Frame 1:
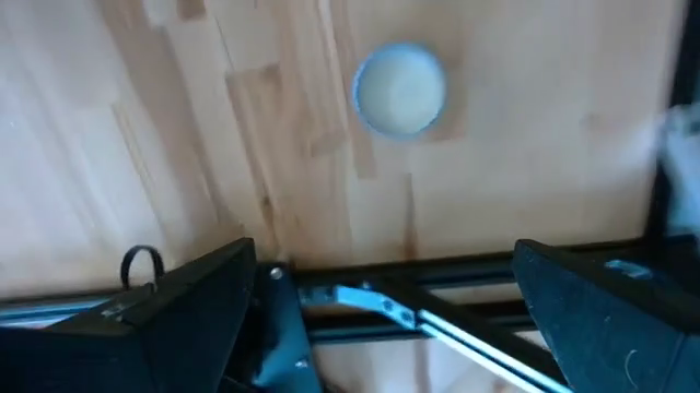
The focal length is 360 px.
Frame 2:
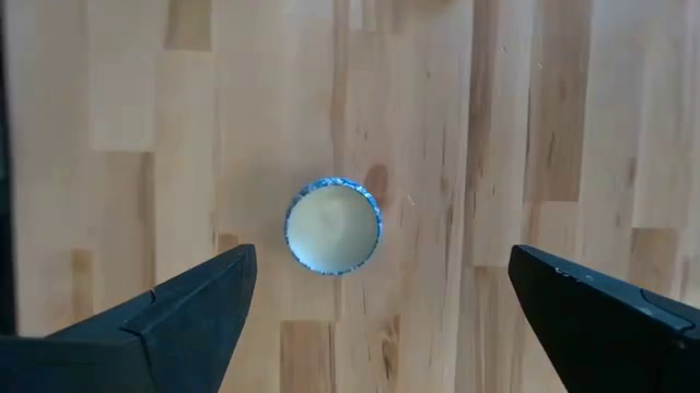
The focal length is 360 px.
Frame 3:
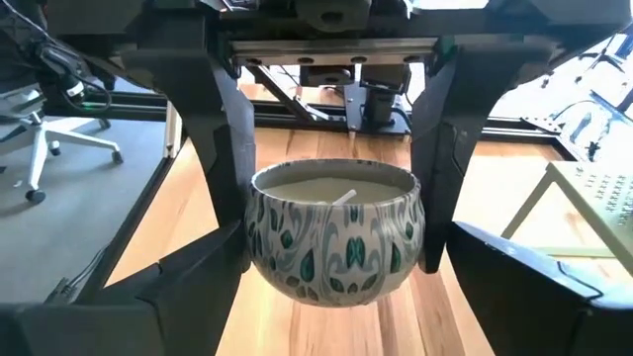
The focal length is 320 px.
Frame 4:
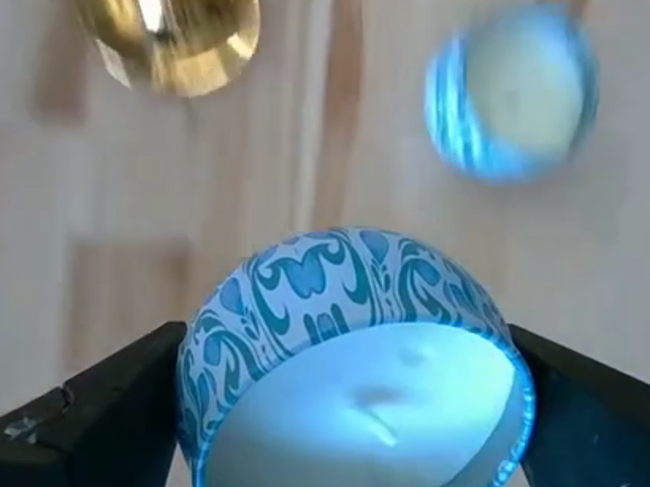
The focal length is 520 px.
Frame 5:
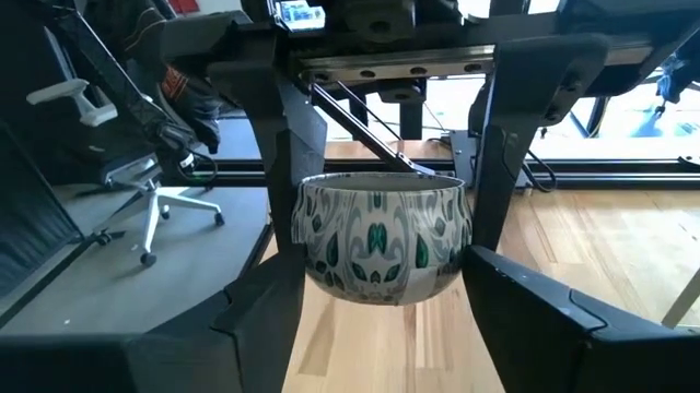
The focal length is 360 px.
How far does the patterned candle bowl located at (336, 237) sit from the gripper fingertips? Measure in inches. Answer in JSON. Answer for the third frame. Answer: {"value_in": 1}
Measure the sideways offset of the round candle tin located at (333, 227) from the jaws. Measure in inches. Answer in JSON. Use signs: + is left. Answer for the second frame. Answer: {"left_in": 1}
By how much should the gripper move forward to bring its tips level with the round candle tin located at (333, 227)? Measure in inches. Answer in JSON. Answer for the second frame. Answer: {"value_in": 4}
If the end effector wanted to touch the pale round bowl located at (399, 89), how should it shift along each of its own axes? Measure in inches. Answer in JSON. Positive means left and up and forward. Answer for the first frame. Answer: {"left_in": -1, "up_in": 2, "forward_in": 6}
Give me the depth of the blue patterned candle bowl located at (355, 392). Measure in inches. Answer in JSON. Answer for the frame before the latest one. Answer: {"value_in": 4}
